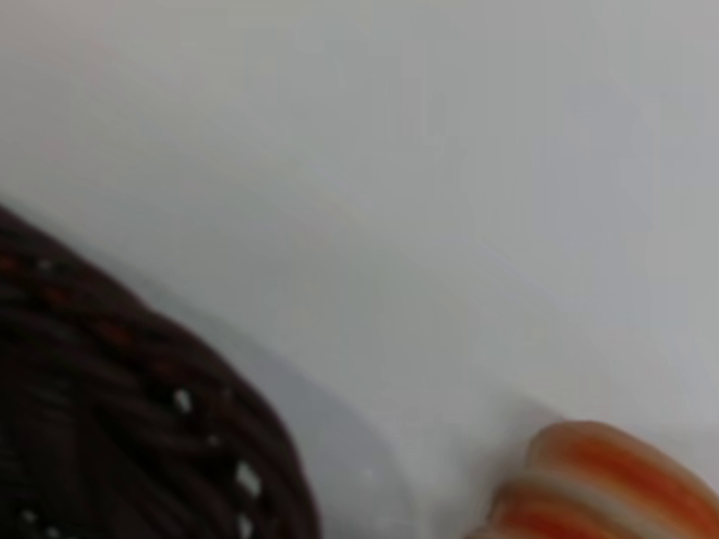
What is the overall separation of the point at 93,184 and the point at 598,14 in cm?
14.7

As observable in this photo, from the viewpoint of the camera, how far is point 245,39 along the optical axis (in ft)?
0.85

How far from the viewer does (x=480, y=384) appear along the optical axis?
0.23 m

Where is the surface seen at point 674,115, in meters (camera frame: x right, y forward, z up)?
(0.085, 0.246, 0.042)

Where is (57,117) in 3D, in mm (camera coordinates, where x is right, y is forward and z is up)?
(-84, 258, 42)

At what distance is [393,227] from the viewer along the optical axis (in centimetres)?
24.3

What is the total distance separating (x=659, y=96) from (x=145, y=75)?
142mm

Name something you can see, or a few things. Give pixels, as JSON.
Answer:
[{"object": "basket", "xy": [73, 438]}]

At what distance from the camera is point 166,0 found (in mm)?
261

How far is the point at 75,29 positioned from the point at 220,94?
0.151ft

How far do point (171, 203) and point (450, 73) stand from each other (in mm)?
85

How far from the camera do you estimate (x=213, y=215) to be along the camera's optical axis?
0.816 feet

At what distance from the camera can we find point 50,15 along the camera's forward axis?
0.863 ft

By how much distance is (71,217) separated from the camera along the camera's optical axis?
0.819ft

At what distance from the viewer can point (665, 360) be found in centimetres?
22.9
